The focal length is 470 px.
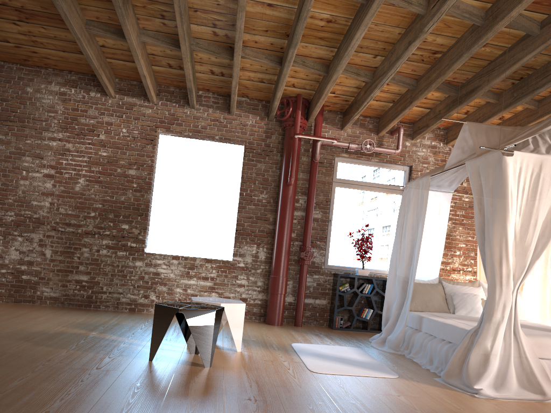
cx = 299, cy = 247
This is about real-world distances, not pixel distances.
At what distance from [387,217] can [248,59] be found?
3.28 metres

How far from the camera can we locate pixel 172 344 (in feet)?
15.8

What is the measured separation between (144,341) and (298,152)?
3.63 metres

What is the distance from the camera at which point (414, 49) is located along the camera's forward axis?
192 inches

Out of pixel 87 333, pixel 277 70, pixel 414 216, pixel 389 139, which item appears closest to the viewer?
pixel 87 333

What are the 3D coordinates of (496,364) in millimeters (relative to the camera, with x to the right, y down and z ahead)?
(1678, 994, 4017)

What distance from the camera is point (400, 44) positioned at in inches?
202

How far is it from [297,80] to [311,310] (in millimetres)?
3383

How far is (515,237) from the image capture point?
4173mm

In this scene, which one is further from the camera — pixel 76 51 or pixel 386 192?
pixel 386 192

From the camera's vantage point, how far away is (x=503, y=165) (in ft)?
13.4

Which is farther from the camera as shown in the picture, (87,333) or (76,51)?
(76,51)

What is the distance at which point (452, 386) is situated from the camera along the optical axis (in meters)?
4.16

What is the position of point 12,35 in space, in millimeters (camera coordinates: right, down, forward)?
(-3575, -2635, 5903)

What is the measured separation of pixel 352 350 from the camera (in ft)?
17.9

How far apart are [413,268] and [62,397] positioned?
13.2ft

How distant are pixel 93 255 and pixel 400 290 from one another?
14.3ft

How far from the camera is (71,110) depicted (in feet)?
22.4

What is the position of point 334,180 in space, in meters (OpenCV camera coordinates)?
(0.56, -1.06, 7.53)

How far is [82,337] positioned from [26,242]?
2.80 meters

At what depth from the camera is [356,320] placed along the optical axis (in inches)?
294

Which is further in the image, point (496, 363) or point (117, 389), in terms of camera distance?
point (496, 363)

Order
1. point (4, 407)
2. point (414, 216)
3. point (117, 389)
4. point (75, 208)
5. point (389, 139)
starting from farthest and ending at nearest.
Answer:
point (389, 139) > point (75, 208) > point (414, 216) > point (117, 389) > point (4, 407)
